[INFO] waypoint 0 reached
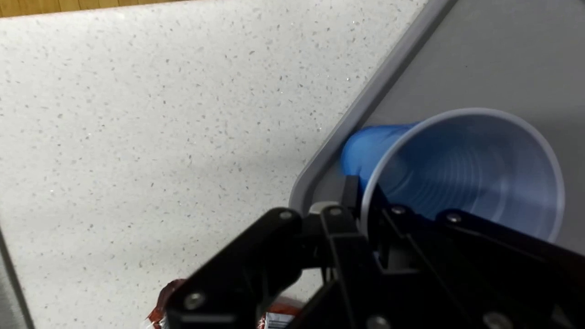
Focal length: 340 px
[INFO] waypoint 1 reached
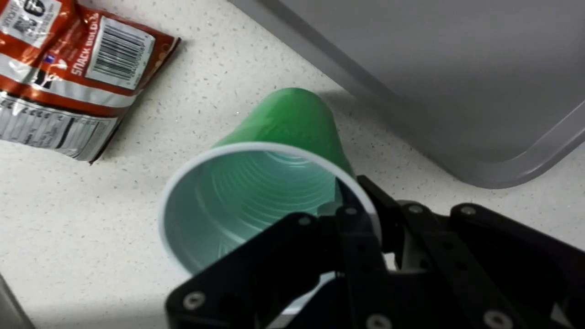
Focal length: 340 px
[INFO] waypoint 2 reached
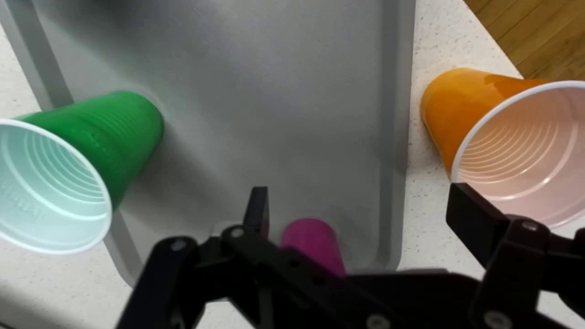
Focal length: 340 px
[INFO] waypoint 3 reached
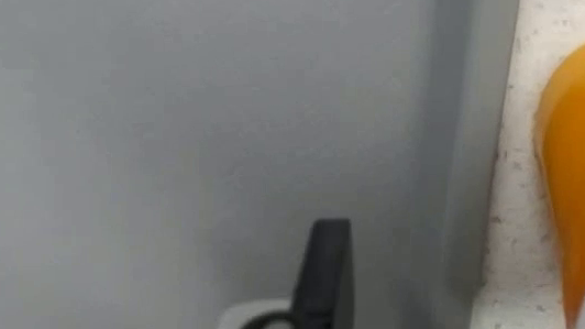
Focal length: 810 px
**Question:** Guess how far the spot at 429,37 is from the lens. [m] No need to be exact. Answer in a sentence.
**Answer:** The camera is 0.22m from the spot at 429,37.

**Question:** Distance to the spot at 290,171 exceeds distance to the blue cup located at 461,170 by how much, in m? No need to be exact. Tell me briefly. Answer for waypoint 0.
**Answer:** Something like 0.08m.

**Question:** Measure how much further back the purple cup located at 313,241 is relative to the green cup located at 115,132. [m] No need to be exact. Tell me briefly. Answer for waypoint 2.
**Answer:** Approximately 0.08m.

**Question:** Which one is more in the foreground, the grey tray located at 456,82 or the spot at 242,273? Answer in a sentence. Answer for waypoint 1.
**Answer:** That's the spot at 242,273.

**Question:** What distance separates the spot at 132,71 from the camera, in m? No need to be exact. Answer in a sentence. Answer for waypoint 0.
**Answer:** It's roughly 0.26m from the lens.

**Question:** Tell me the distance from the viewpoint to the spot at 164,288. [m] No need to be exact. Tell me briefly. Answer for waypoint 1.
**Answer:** Approximately 0.37m.

